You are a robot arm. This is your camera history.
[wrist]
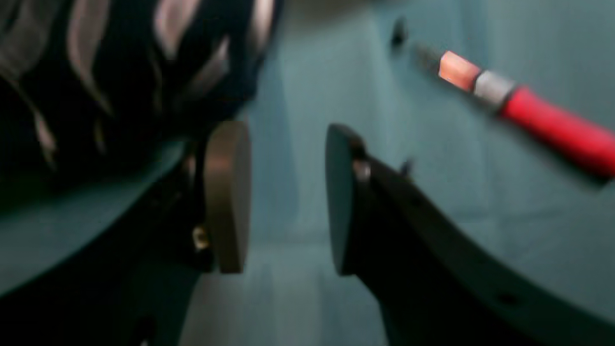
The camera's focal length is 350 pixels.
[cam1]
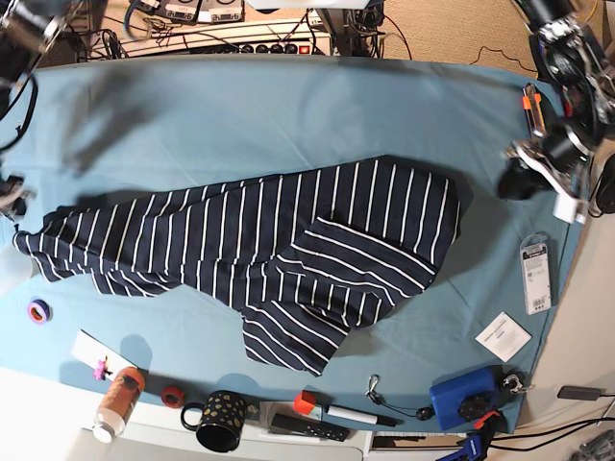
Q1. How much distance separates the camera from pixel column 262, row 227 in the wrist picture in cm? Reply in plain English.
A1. Looks like 20.2 cm.

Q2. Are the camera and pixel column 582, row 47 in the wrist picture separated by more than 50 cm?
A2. No.

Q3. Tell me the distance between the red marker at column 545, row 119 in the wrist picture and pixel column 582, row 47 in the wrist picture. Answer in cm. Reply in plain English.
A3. It's about 5.8 cm.

